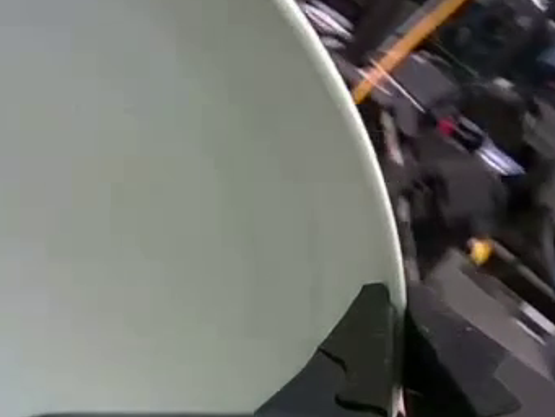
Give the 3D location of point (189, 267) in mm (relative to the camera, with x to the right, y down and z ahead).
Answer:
(-23, 16, 141)

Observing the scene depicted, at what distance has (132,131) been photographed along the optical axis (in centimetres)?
13.2

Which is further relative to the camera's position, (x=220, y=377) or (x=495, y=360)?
(x=220, y=377)

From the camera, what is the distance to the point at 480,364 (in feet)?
0.220

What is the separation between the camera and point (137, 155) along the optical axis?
134 millimetres

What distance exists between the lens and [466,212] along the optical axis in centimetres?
37.9

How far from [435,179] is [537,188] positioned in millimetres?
81

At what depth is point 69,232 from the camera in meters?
0.148

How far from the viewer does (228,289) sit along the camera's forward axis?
0.454ft

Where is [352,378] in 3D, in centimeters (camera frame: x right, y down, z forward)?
(1.0, 2.2, 6.6)

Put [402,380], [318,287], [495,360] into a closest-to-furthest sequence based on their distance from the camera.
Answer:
[495,360]
[402,380]
[318,287]

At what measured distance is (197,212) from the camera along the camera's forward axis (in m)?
0.135

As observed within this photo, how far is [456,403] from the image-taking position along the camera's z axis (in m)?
0.064

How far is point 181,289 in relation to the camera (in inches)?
5.67

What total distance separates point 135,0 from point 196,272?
0.218 ft

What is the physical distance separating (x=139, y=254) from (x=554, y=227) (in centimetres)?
33.4

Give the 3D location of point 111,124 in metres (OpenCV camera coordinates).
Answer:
(-0.040, -0.020, 0.133)

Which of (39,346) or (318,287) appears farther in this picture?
(39,346)

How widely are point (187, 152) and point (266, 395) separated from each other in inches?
2.54

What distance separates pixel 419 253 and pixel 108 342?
12.48 inches

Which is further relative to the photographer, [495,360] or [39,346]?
[39,346]

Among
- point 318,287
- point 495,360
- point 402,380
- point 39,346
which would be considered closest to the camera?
point 495,360
